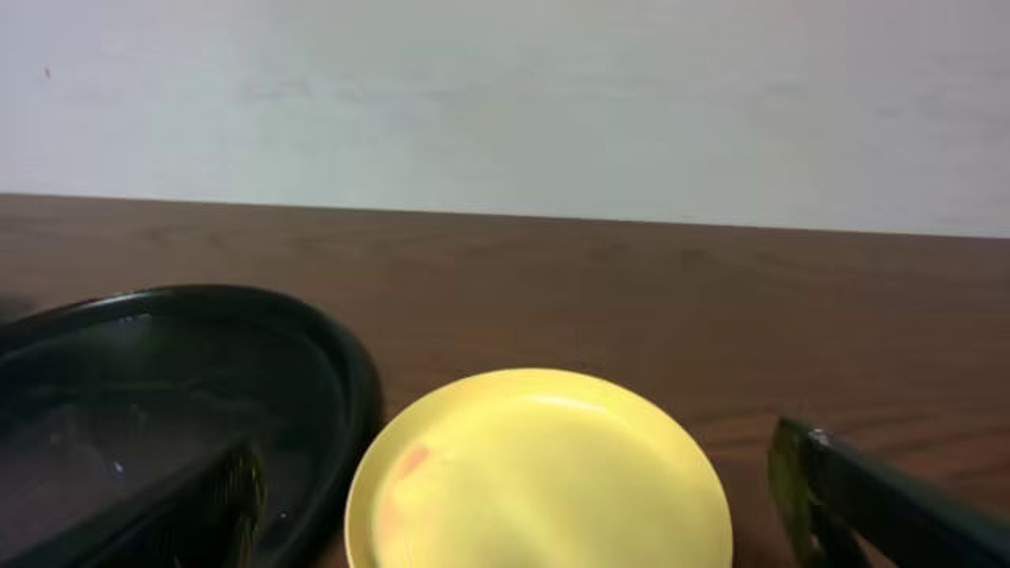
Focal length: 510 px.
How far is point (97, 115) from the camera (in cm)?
65.7
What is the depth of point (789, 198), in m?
0.566
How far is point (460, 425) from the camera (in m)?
0.317
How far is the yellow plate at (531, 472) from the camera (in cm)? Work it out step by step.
True size ≈ 18.8 cm
Edge pixels: (359, 468), (710, 468)
Size in pixels = 710 - 359 = 351 px
Distance from the camera = focal length × true size / size in pixels = 510 × 18.8 / 351 = 27.3 cm
